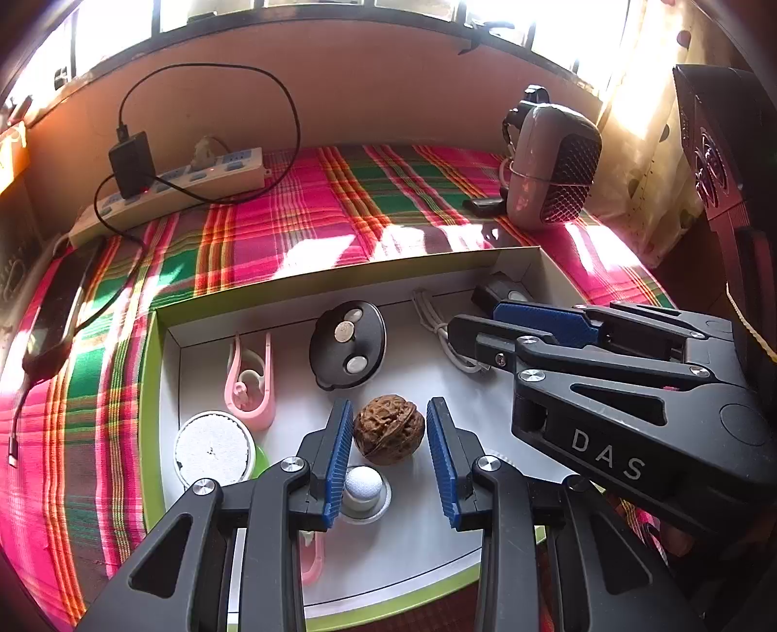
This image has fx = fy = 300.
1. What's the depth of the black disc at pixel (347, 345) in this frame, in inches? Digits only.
5.4
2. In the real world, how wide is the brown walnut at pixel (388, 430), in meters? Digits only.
0.029
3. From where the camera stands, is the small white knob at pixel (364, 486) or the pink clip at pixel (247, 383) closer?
small white knob
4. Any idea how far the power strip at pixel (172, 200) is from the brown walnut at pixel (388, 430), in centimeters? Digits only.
30.1
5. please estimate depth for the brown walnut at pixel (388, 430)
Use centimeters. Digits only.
11.1
